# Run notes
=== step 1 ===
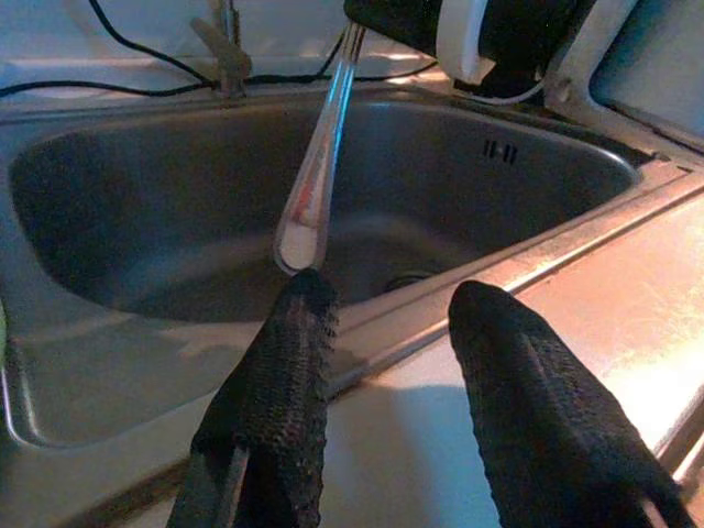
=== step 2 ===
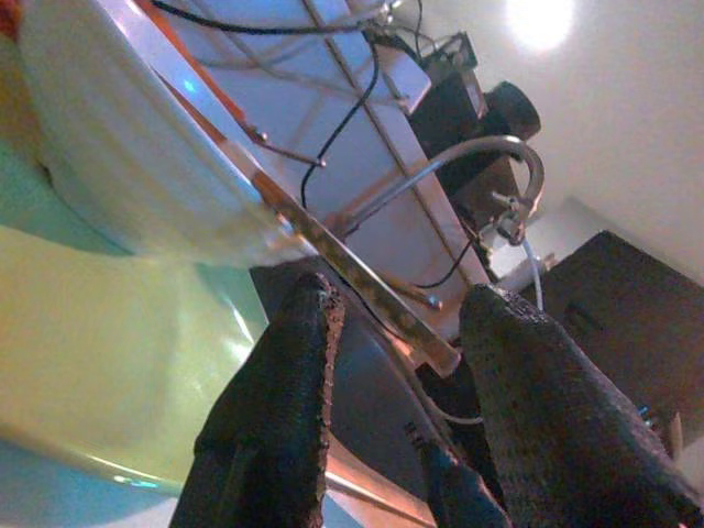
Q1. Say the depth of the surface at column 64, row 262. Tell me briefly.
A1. 5.6 inches from the camera.

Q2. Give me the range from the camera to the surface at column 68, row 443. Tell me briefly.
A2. It's roughly 4.1 inches from the lens.

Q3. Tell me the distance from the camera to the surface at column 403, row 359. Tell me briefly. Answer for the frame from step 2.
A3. About 30.6 inches from the camera.

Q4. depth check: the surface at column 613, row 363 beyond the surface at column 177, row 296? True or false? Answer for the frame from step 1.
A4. false

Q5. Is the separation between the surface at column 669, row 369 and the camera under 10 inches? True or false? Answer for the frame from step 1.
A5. true

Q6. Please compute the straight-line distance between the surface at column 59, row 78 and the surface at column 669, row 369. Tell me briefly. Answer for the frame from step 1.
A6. Best guess: 20.6 inches.

